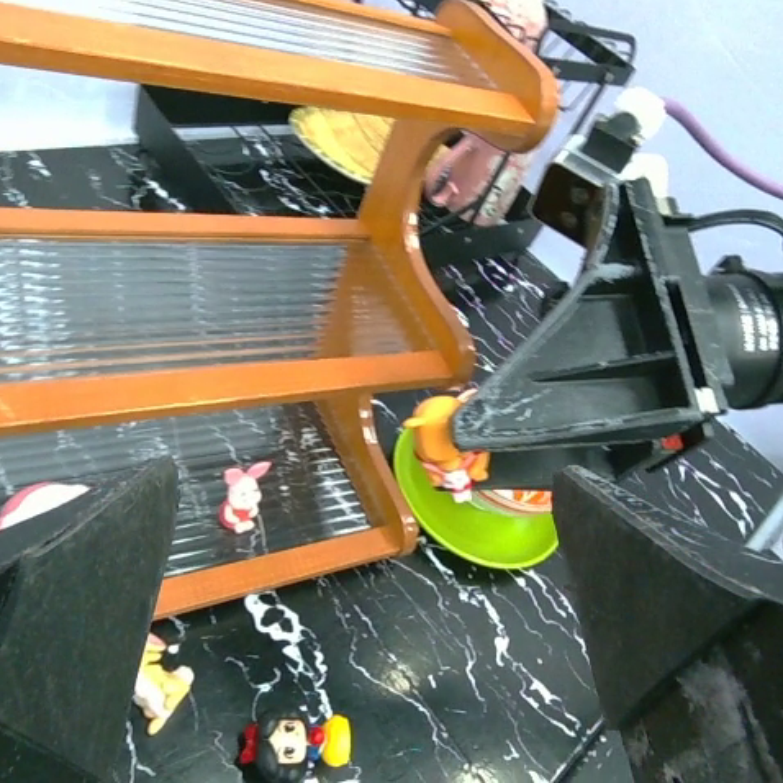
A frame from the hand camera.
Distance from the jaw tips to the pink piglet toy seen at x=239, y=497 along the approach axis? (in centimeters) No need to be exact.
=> Close to 12 centimeters.
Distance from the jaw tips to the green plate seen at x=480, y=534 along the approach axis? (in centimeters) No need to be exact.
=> Close to 16 centimeters.
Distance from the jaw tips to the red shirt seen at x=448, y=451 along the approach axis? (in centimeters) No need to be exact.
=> Close to 5 centimeters.
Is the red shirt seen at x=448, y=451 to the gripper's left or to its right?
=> Right, no doubt.
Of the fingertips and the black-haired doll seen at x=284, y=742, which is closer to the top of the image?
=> The fingertips are closer to the top edge than the black-haired doll seen at x=284, y=742.
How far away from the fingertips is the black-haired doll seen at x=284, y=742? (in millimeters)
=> I estimate 247 millimeters.
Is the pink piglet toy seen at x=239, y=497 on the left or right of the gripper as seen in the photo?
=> Should be left.
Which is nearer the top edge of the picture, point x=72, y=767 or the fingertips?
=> The fingertips are closer to the top edge than point x=72, y=767.
